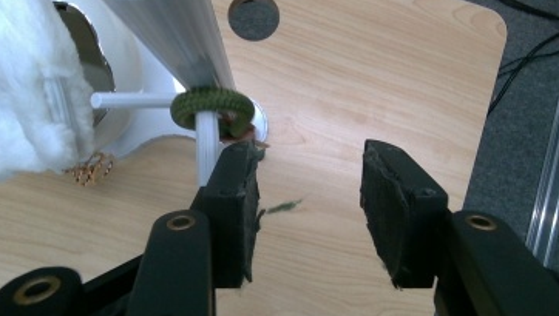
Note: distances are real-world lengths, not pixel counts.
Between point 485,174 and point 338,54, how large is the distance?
2.917 feet

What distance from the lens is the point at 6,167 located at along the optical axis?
0.218 metres

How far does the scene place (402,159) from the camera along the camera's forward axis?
0.089 m

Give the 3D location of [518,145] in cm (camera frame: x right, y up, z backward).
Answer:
(72.4, 3.8, -100.2)

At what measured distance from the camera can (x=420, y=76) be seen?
12.85 inches

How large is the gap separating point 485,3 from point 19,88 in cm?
120.9

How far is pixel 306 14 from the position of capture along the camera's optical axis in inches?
12.62

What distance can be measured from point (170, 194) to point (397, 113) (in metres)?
0.229

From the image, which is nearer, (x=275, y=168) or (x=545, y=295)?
(x=545, y=295)

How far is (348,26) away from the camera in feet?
1.059

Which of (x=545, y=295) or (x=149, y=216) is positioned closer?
(x=545, y=295)

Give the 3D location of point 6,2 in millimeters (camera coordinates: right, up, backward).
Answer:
(-121, 69, -148)

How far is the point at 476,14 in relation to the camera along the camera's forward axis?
0.331 meters

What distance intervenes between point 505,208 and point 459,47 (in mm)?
875

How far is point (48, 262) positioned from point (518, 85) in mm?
1211

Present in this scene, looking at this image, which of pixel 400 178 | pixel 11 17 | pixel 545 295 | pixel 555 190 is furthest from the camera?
pixel 555 190

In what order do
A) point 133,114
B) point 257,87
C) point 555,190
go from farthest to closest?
point 555,190 → point 257,87 → point 133,114

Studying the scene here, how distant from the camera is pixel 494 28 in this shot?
1.089 feet

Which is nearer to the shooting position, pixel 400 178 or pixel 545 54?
pixel 400 178

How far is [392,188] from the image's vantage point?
0.259ft

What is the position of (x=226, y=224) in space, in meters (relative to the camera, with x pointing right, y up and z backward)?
(-0.012, -0.015, -0.074)

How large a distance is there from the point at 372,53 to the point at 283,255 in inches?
8.36

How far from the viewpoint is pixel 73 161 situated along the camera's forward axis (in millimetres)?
184
